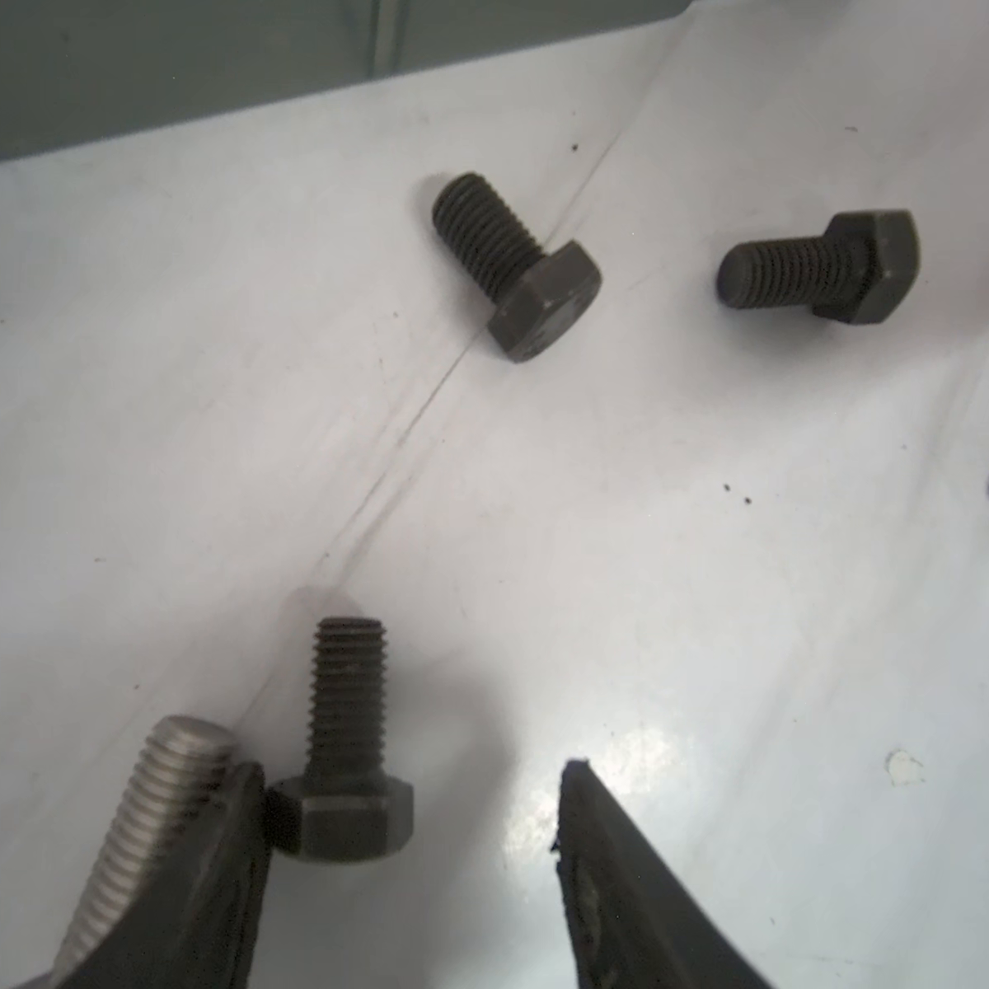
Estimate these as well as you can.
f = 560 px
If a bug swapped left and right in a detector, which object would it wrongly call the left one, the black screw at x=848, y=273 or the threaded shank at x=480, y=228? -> The black screw.
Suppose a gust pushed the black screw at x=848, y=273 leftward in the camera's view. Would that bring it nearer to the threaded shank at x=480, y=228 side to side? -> Yes.
